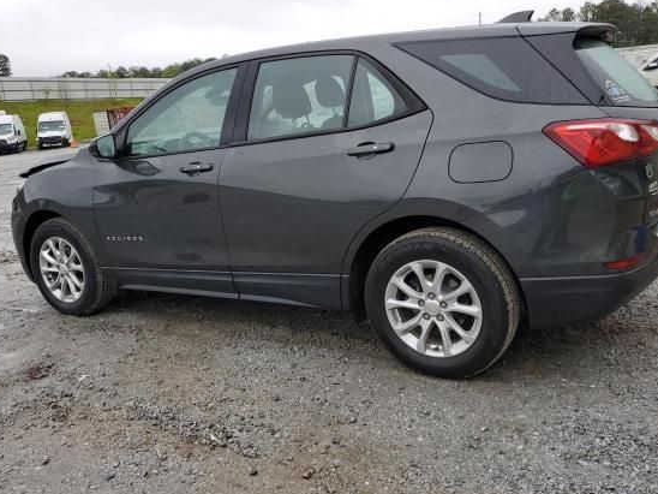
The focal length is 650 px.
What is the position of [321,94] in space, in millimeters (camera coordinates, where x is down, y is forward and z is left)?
(-864, 3718, 44)

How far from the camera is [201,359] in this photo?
3.97 m

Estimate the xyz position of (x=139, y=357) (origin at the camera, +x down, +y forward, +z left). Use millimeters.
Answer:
(692, 4094, 1184)

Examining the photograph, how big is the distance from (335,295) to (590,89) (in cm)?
168

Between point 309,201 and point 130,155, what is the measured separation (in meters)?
1.57

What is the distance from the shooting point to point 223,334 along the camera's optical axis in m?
4.38

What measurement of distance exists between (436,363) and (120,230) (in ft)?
7.96

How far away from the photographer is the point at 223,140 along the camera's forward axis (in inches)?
159

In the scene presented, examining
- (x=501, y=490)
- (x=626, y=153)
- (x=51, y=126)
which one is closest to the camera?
(x=501, y=490)

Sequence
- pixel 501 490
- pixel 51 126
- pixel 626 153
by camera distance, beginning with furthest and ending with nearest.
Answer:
1. pixel 51 126
2. pixel 626 153
3. pixel 501 490

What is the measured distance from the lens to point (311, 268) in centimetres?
375

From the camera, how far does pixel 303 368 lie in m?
3.76

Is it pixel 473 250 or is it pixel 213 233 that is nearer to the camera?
pixel 473 250

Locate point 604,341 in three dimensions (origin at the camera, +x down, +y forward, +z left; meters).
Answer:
(0.55, 3.80, -1.60)

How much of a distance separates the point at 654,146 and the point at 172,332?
3.16 meters

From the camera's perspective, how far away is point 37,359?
13.7 feet

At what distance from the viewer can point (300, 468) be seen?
2745 mm

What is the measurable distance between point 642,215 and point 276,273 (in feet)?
6.53

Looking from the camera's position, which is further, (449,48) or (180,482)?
(449,48)

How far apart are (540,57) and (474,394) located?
169 centimetres

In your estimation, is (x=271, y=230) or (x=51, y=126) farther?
(x=51, y=126)

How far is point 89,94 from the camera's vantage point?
7275cm

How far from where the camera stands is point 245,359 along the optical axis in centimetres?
393
